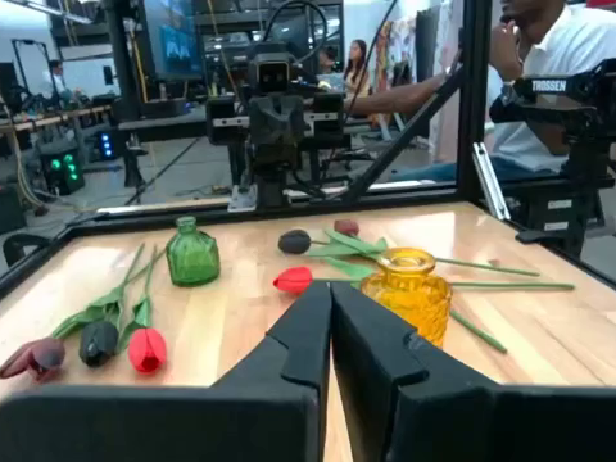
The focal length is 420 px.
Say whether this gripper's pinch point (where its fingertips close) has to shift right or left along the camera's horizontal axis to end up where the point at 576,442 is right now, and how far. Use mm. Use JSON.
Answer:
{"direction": "right", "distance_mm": 17}

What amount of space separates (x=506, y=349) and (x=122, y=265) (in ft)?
1.690

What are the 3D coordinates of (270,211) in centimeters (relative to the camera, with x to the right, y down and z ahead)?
(-7.0, -3.6, 76.4)

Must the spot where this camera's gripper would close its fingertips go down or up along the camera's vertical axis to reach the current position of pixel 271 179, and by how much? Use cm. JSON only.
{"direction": "up", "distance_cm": 11.3}

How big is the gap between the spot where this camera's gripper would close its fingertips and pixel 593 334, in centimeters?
38.7

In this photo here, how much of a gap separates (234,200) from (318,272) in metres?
0.324

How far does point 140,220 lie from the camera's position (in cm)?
75.8

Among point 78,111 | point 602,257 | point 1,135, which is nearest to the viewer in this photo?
point 602,257

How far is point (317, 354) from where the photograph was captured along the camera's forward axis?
68mm

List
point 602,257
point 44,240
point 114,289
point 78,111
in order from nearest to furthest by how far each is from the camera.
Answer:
point 114,289, point 44,240, point 602,257, point 78,111

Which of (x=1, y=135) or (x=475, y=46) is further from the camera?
(x=1, y=135)

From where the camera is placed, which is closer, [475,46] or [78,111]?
[475,46]

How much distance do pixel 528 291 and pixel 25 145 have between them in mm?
5555

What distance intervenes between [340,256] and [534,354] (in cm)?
26.9

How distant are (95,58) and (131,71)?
4.871 m

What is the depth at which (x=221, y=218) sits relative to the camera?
75.5 cm

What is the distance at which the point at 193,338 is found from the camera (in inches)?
16.66

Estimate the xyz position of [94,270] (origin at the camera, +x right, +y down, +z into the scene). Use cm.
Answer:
(-31.4, 5.8, 59.7)

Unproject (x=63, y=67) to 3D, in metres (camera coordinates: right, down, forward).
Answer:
(-3.041, -2.035, 5.033)

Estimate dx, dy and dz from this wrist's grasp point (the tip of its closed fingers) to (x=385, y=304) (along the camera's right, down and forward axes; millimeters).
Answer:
(54, 37, 213)

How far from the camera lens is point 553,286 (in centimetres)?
47.6

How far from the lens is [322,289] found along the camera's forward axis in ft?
0.326

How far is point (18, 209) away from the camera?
141.85 inches

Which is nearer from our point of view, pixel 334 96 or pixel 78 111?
pixel 334 96

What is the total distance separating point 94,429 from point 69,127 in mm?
6143

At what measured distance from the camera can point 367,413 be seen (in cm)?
7.7

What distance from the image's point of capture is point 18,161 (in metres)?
4.211
